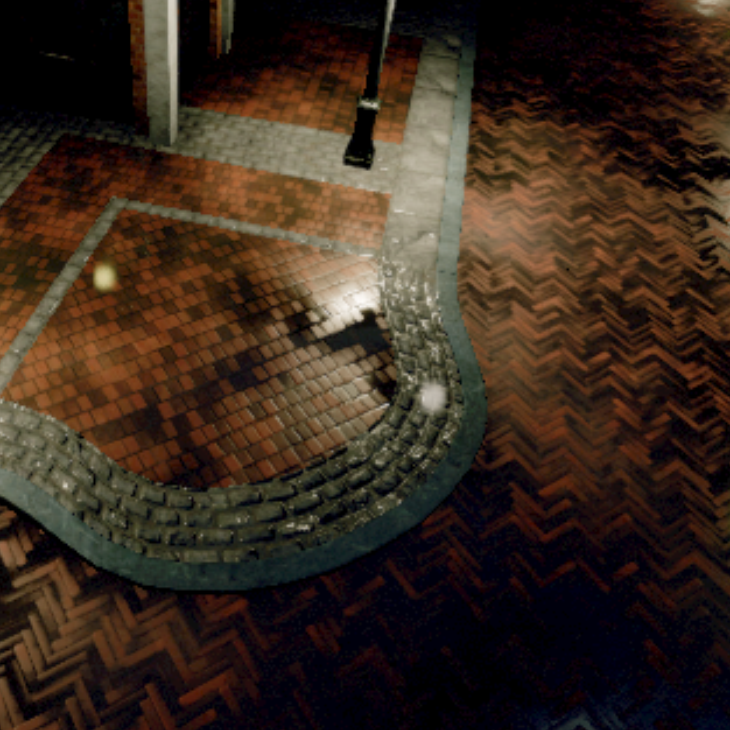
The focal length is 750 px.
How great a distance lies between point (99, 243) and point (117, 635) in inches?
177

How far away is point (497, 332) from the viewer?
8.33 meters

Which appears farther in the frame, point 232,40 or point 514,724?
point 232,40

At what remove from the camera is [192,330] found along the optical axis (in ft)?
24.2

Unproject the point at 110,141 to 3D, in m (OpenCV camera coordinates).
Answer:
(-3.43, -3.01, 9.46)

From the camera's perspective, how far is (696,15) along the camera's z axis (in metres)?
15.8

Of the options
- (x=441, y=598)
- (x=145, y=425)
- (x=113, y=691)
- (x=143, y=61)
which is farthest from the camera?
(x=143, y=61)

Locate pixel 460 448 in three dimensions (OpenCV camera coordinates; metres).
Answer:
(0.81, 0.75, 7.07)

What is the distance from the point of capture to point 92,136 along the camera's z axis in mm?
9479

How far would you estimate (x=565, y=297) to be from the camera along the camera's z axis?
8.93m

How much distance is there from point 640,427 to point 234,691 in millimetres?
4601

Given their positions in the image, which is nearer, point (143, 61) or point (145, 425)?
point (145, 425)

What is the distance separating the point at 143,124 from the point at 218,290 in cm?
329

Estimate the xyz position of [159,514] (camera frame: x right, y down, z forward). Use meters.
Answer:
(-1.72, 1.23, 6.03)

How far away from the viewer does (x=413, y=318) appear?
26.5ft

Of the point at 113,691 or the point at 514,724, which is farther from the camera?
the point at 514,724

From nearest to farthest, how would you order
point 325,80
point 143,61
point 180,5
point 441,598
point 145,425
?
point 441,598
point 145,425
point 143,61
point 180,5
point 325,80

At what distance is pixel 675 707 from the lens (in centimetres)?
589

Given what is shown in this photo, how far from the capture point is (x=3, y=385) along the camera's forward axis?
255 inches

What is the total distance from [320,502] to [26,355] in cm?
314

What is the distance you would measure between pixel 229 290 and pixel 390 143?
152 inches

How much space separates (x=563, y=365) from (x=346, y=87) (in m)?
5.89

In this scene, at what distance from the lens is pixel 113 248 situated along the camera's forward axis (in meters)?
8.04
